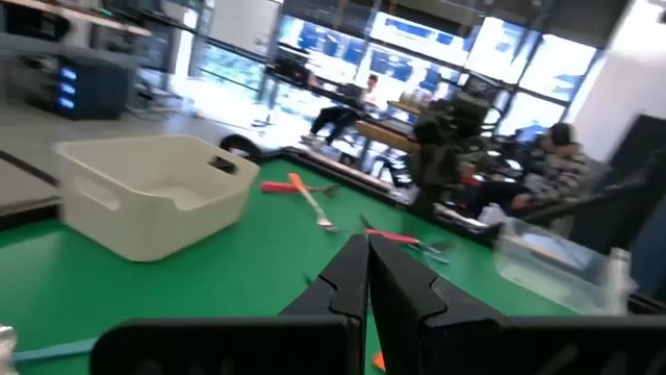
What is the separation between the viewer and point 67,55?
268.8 cm

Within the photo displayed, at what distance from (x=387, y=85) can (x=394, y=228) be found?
12.932 feet

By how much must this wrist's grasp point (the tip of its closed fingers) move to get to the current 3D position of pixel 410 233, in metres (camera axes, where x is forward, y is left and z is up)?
(0.538, -0.132, -0.064)

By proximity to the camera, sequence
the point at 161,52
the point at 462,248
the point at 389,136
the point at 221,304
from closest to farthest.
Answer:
the point at 221,304
the point at 462,248
the point at 389,136
the point at 161,52

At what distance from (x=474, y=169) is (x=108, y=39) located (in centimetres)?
374.2

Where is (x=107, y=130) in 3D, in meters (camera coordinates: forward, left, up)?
(2.860, 1.959, 0.513)

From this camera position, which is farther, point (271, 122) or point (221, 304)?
point (271, 122)

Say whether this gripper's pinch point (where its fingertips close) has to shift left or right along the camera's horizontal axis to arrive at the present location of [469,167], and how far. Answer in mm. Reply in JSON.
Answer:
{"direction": "right", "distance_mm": 213}

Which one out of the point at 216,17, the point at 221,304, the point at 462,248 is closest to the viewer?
the point at 221,304

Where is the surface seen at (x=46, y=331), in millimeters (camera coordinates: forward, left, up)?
(242, 210, -102)

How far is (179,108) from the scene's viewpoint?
4078mm

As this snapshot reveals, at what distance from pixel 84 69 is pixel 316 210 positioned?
10.118 feet

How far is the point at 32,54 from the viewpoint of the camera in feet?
8.509

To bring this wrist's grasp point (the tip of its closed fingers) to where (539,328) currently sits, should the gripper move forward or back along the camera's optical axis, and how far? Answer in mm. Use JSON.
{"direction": "back", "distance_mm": 75}

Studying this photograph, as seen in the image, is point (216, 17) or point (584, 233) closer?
point (584, 233)

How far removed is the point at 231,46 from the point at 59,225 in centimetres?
481.2

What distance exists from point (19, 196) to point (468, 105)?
2159 millimetres

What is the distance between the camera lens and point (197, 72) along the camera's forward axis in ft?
15.524

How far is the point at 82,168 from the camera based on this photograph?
312 millimetres

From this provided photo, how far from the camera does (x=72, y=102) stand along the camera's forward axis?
276.0 cm

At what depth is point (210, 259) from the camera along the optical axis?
379 mm

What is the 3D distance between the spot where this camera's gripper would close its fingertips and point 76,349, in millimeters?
248

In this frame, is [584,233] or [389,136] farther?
[389,136]

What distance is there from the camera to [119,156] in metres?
0.399

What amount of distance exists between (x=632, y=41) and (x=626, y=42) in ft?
0.126

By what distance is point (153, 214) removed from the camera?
31.2cm

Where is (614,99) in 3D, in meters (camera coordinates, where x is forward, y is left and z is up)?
(3.434, -2.864, 0.938)
